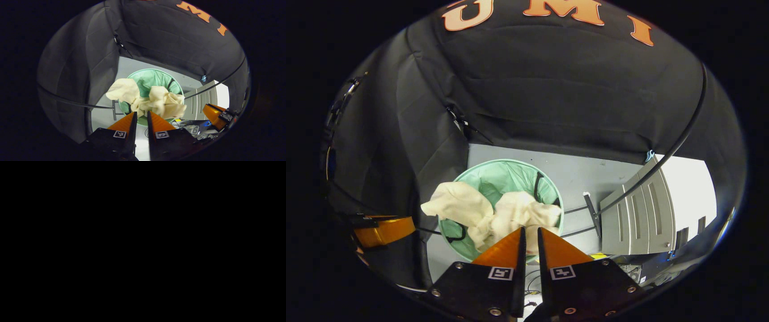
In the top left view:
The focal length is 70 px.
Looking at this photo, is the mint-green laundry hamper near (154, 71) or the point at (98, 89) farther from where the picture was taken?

My answer is the point at (98, 89).

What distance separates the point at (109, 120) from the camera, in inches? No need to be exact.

25 inches from the camera.

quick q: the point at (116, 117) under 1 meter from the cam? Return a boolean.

True

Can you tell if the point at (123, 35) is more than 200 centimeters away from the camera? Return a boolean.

False

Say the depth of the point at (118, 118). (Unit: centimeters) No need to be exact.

I'd say 66 centimeters.

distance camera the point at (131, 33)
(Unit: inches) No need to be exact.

Maybe 26 inches.

